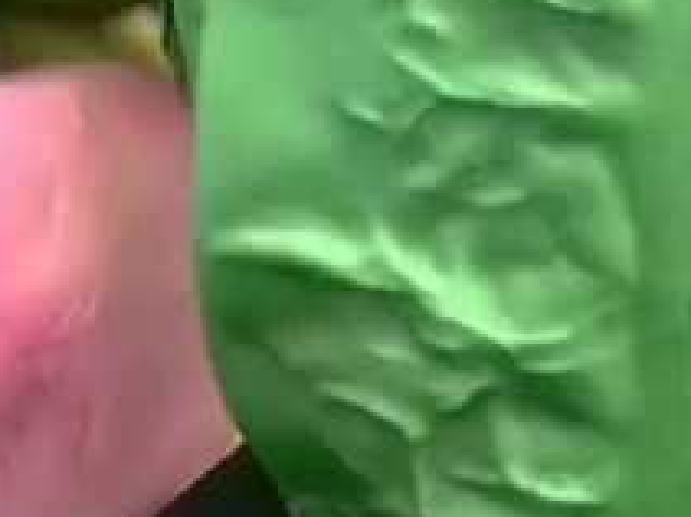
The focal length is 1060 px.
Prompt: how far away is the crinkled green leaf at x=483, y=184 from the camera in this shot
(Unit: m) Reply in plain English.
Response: The distance between the lens and the crinkled green leaf at x=483, y=184 is 0.063 m.

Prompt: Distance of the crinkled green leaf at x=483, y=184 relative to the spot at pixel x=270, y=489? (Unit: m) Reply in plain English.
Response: The distance from the spot at pixel x=270, y=489 to the crinkled green leaf at x=483, y=184 is 0.031 m.

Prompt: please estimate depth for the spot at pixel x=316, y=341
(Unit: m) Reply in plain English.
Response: In camera coordinates, the spot at pixel x=316, y=341 has a depth of 0.067 m.

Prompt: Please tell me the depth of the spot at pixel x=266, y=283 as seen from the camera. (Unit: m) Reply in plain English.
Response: Measured from the camera, the spot at pixel x=266, y=283 is 0.068 m away.

